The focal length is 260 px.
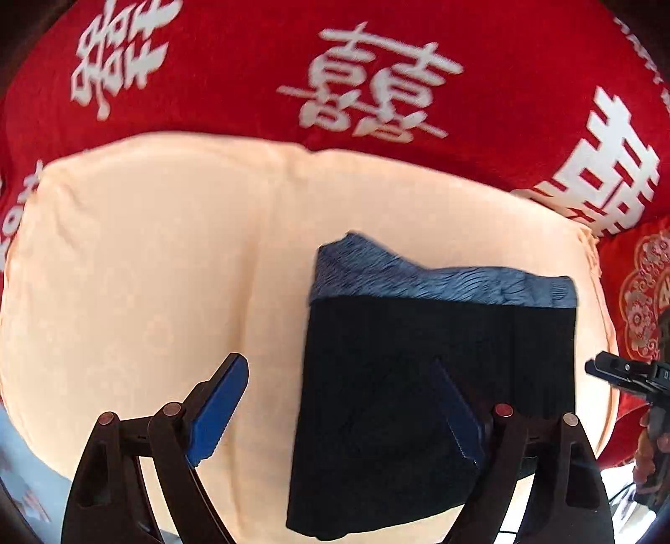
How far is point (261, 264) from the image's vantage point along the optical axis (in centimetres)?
24.8

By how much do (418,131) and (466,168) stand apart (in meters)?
0.09

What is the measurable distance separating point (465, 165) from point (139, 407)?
453 mm

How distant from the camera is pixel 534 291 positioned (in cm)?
17.9

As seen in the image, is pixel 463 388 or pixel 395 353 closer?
pixel 463 388

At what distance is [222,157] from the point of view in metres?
0.27

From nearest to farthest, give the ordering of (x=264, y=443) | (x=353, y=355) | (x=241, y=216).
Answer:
1. (x=353, y=355)
2. (x=264, y=443)
3. (x=241, y=216)

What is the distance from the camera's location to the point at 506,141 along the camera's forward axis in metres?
0.23

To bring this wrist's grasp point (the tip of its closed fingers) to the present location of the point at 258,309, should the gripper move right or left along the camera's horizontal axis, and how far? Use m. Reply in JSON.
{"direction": "left", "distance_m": 0.072}

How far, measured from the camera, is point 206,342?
211 millimetres

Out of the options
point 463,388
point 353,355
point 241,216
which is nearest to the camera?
point 463,388

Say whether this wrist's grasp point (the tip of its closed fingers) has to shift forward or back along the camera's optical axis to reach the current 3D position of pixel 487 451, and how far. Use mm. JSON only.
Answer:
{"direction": "back", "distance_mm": 77}

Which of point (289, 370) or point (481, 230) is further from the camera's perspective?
point (481, 230)

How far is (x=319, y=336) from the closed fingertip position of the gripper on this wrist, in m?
0.03

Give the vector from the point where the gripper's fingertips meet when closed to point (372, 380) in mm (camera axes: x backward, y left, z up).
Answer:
(-13, -21, -21)

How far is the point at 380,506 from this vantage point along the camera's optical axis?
11.8cm

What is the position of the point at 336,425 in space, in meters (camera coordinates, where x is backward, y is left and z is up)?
(-0.135, 0.001, -0.082)

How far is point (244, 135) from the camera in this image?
274 mm

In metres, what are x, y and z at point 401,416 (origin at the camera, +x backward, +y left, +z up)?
(-0.138, -0.039, -0.079)

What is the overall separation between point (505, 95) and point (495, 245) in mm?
188

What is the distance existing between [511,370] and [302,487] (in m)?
0.17

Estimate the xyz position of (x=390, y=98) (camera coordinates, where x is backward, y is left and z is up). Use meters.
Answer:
(-0.217, -0.056, 0.196)

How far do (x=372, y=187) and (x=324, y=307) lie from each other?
182 mm

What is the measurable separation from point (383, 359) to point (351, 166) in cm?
22.8

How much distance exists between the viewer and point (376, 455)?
13.0 centimetres

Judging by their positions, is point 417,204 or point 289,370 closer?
point 289,370

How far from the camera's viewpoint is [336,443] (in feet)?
0.43
